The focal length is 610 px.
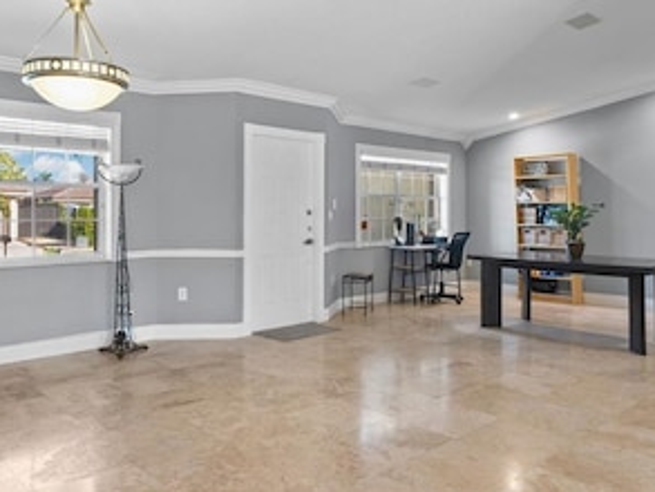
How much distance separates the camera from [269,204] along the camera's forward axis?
20.0 feet

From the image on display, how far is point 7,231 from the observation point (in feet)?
16.4

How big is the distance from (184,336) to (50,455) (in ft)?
8.79

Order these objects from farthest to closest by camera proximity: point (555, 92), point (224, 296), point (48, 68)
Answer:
point (555, 92) → point (224, 296) → point (48, 68)

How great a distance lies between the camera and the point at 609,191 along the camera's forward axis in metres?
7.66

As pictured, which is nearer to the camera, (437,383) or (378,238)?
(437,383)

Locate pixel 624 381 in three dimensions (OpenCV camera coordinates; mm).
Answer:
(2084, 934, 4326)

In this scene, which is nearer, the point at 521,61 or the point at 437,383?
the point at 437,383

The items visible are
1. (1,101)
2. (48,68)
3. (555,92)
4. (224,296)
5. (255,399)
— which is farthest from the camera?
(555,92)

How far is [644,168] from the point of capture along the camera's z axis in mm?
7300

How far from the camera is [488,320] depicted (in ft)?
20.7

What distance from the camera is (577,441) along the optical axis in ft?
10.6

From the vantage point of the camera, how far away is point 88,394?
13.5ft

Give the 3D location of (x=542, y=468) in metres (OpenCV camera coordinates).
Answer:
(1.00, 1.03, 2.91)

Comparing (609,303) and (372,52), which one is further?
(609,303)

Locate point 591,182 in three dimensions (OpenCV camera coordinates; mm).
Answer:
(3423, -842, 7849)

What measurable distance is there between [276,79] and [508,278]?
17.2 ft

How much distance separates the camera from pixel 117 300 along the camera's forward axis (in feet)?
18.1

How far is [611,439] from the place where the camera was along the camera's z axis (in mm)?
3262

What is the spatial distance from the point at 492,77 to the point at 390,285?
3.10 m

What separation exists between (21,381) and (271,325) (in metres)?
2.38

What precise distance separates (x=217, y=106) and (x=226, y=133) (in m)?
0.26

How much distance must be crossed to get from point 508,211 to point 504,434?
596cm
